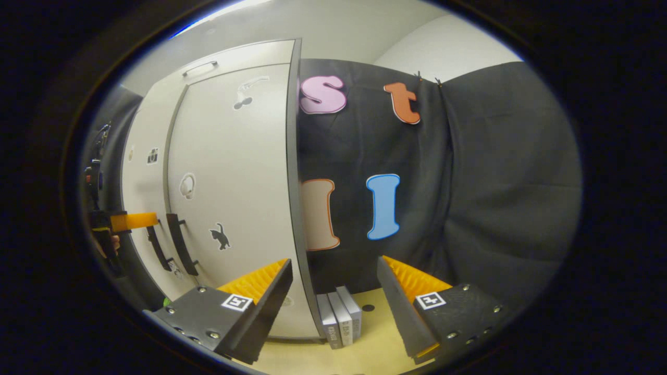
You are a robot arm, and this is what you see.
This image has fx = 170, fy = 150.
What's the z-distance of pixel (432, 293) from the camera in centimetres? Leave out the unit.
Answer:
6.7
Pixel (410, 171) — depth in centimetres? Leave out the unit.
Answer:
67.0
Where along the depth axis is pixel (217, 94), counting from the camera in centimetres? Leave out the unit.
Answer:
22.1
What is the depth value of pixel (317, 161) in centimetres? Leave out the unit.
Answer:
60.6
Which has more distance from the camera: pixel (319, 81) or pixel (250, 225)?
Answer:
pixel (319, 81)
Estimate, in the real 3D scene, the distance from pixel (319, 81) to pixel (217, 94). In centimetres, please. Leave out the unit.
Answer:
48.8
